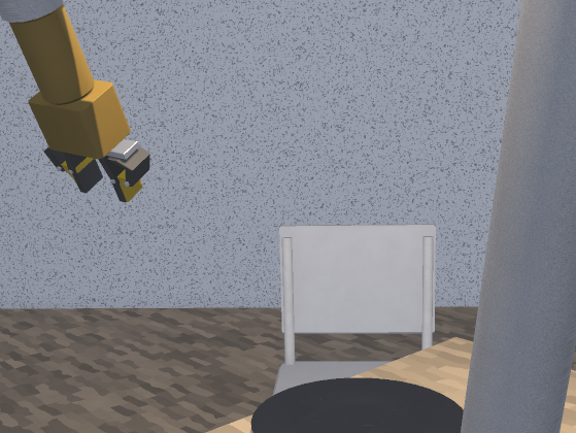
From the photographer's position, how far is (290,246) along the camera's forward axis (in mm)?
2244

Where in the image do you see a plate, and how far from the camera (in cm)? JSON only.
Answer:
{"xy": [359, 424], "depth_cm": 95.9}

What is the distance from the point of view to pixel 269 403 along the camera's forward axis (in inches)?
39.33

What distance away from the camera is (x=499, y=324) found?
40.3 cm

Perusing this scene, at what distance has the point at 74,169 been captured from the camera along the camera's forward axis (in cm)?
73.8

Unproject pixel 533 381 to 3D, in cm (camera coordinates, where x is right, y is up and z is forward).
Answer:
(12.0, -8.1, 40.3)

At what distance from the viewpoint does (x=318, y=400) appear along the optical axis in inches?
40.16

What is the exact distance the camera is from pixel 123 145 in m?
0.700

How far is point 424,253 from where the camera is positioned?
222.4cm

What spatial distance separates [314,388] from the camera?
104.5 centimetres

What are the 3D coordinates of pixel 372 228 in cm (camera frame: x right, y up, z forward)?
(22.7, -3.2, 222.9)
